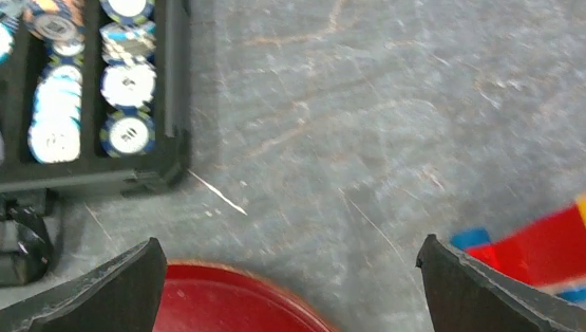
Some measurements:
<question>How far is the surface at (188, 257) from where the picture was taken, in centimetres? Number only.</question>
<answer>33.5</answer>
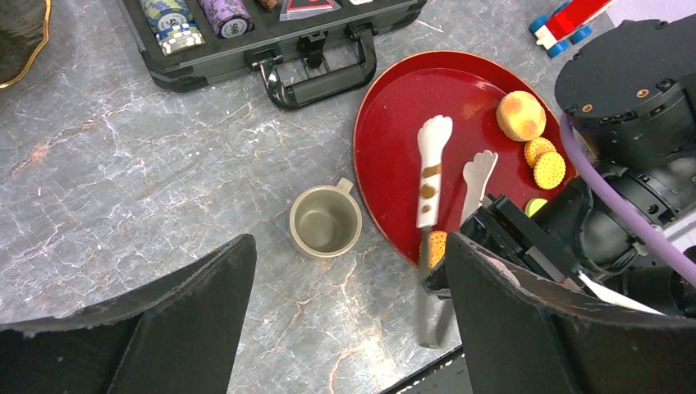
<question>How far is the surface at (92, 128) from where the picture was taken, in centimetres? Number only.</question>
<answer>33.9</answer>
